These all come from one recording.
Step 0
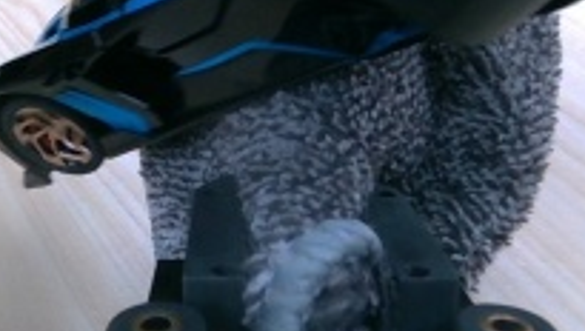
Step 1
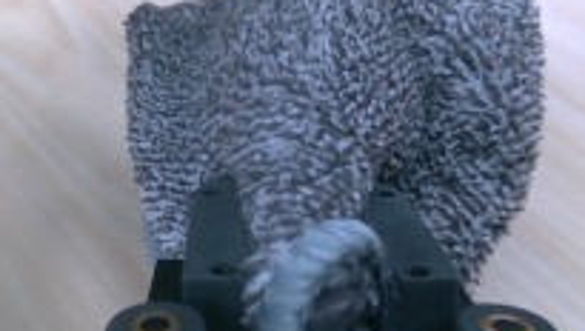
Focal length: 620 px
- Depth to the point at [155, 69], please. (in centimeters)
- I'd estimate 15.3 cm.
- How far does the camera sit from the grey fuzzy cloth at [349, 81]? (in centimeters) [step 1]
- 11.1 cm.
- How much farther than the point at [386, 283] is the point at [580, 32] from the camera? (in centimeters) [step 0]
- My estimate is 18.1 cm.
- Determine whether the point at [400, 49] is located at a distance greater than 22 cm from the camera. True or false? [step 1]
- False.
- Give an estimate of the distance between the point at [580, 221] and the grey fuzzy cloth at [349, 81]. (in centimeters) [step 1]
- About 11.5 cm, straight-line.
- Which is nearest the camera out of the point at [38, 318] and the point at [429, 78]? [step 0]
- Should be the point at [429, 78].
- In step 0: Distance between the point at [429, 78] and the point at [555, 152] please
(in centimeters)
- Best guess: 14.6 cm.
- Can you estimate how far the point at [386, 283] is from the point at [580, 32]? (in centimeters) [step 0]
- About 21.9 cm apart.
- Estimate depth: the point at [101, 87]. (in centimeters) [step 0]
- It's about 10.5 cm away.
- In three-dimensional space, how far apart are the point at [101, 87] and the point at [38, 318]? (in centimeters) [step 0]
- I'd say 12.8 cm.
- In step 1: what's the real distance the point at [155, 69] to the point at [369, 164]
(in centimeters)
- Best guess: 6.9 cm.
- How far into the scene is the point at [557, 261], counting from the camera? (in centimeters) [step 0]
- It's roughly 20.0 cm from the lens.
